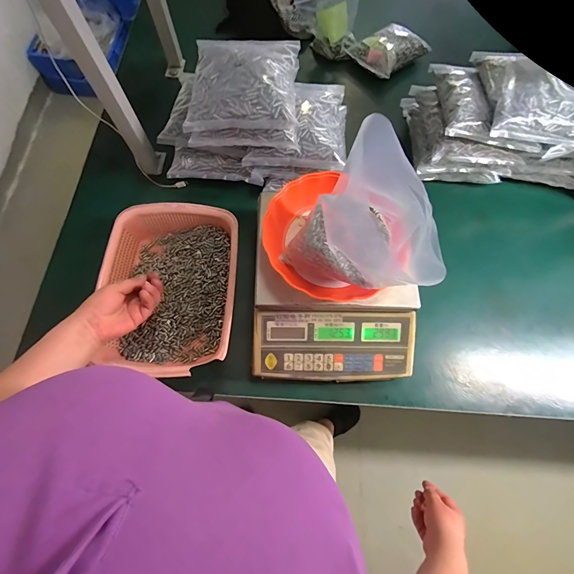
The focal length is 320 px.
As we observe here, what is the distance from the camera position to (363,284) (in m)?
0.42

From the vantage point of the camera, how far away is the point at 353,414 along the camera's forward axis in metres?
1.16

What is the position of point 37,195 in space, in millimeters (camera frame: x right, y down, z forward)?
(-1246, -459, 1574)

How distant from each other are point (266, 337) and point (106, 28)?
181.3 cm

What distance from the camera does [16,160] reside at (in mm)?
1562

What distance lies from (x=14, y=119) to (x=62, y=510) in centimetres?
190.7

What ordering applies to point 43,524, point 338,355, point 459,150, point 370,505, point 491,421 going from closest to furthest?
point 43,524
point 338,355
point 459,150
point 370,505
point 491,421

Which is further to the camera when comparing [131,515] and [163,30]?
[163,30]

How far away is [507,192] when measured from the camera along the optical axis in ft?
2.47

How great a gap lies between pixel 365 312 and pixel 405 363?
0.11 meters

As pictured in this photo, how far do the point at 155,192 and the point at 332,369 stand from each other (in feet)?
1.73

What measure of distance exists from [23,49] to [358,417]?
83.82 inches

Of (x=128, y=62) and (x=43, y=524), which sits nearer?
(x=43, y=524)

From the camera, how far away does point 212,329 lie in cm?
55.4

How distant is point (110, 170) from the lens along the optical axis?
2.158 feet

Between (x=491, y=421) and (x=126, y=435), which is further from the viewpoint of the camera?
(x=491, y=421)

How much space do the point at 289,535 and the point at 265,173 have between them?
1.880 ft

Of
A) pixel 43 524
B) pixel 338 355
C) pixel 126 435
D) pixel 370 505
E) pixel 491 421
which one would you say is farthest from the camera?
pixel 491 421

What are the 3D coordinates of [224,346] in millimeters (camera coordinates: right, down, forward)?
(-95, 91, 484)

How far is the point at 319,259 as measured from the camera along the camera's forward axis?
42.8cm

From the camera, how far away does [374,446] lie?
1.14m

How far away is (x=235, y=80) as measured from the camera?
0.51 metres

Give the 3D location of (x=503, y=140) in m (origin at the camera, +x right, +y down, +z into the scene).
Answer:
(0.379, -0.256, 0.553)
